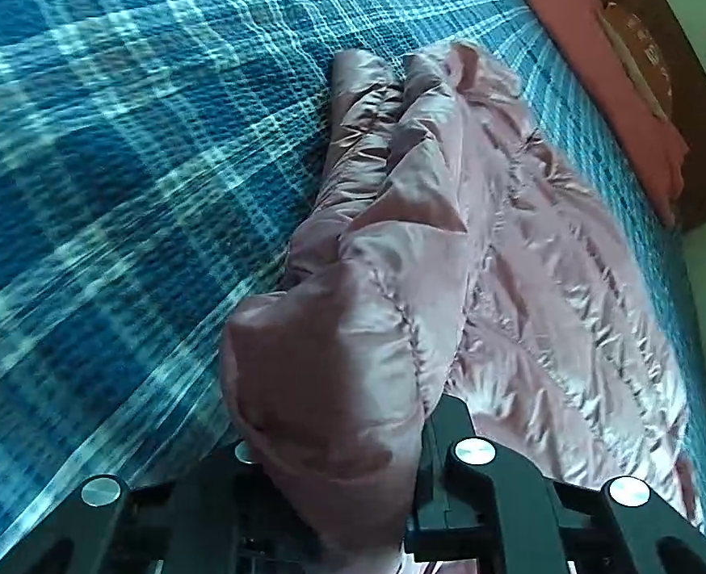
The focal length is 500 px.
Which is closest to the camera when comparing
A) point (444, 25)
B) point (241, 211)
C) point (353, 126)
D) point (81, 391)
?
point (81, 391)

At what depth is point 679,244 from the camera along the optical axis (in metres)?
1.491

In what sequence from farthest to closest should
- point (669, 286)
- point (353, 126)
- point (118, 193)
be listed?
point (669, 286)
point (353, 126)
point (118, 193)

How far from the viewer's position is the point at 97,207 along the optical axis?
117 mm

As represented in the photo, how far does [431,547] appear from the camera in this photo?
0.239 feet

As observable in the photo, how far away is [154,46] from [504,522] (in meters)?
0.168

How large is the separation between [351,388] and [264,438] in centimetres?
1.9

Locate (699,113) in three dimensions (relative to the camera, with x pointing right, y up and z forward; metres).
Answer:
(1.225, 0.583, 1.362)

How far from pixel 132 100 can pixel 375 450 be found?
0.403ft

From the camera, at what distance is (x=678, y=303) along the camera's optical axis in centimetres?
91.4

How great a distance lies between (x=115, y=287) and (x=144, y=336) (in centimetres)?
1.4

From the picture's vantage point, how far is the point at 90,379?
0.338 ft

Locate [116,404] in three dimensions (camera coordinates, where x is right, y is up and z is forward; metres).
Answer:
(-0.055, -0.029, 0.106)

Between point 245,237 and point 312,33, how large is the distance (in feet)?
0.433

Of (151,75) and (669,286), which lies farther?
(669,286)

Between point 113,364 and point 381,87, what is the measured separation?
0.539ft

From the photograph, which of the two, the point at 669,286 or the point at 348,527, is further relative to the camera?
the point at 669,286

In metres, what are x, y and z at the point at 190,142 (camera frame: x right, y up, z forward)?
(-0.052, 0.045, 0.147)

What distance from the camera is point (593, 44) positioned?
1058mm

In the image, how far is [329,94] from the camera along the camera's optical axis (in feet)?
0.699

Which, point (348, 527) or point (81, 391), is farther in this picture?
point (81, 391)

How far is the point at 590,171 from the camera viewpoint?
0.633m

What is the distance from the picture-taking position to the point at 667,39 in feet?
4.180
